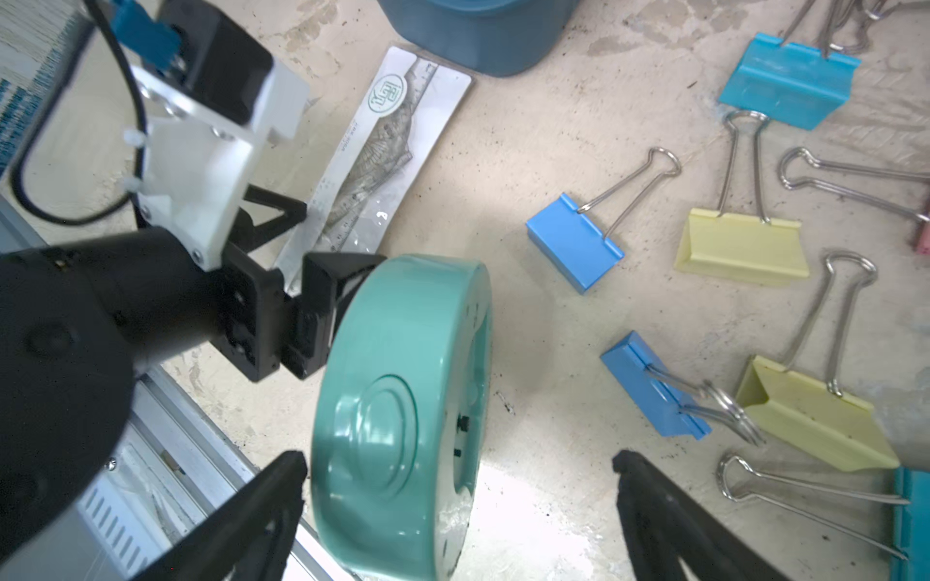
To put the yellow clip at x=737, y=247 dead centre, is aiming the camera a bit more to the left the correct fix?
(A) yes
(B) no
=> B
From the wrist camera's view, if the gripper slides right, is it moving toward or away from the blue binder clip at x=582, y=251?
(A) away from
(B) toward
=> B
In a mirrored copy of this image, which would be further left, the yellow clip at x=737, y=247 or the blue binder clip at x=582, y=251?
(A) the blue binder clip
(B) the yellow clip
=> B
